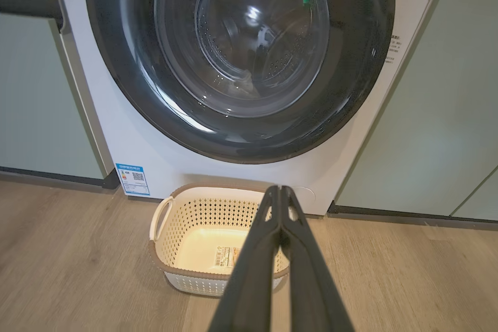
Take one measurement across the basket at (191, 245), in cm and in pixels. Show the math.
Actual size ≈ 23.0 cm
Endpoints: (175, 287), (215, 186)
Apparent size = √((215 − 175)² + (287 − 186)²) = 109 px
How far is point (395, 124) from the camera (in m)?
0.494
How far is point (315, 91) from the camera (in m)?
0.416
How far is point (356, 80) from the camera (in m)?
0.388
